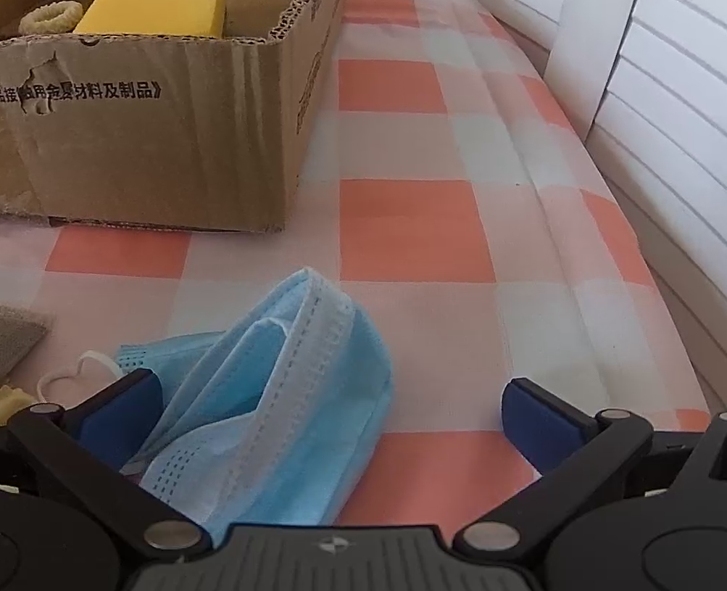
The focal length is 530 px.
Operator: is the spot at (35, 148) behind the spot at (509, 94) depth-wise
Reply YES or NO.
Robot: NO
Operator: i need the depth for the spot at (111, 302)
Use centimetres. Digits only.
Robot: 17.3
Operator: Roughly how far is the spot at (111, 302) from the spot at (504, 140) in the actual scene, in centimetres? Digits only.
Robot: 19.1
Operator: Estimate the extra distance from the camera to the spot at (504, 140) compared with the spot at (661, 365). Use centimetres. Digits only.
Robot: 7.8
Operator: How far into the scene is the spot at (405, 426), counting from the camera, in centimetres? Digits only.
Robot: 15.2
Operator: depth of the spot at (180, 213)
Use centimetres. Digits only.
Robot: 18.3
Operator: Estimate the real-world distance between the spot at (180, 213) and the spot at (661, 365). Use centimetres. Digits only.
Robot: 18.0
